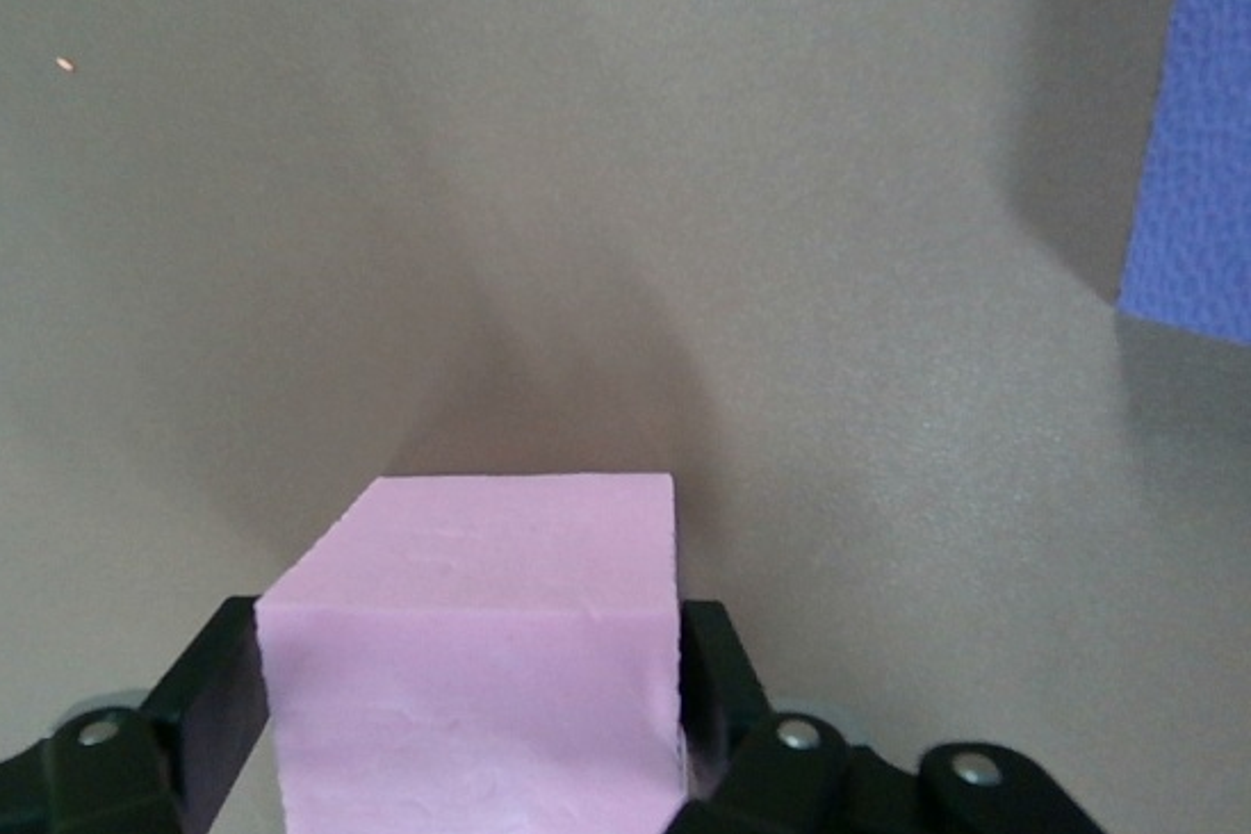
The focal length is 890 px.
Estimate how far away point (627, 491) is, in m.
0.169
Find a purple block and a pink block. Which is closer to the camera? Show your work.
Purple block: pixel (1195, 160), depth ≈ 14.4 cm
Pink block: pixel (477, 687), depth ≈ 12.3 cm
Compare the depths: 12.3 < 14.4
Answer: pink block
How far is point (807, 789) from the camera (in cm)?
9.9
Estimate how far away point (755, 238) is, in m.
0.169
